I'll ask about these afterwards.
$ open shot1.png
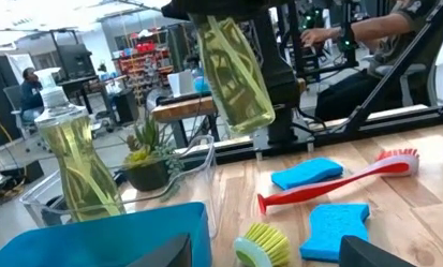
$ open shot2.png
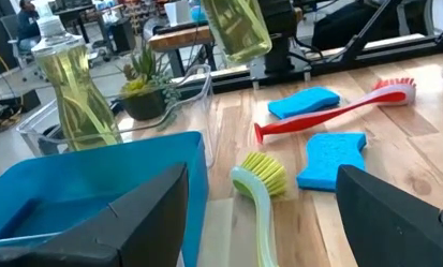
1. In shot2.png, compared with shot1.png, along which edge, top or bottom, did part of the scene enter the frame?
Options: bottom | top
bottom
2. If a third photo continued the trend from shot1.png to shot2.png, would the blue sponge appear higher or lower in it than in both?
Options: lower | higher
higher
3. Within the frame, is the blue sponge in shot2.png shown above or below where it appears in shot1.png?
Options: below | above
above
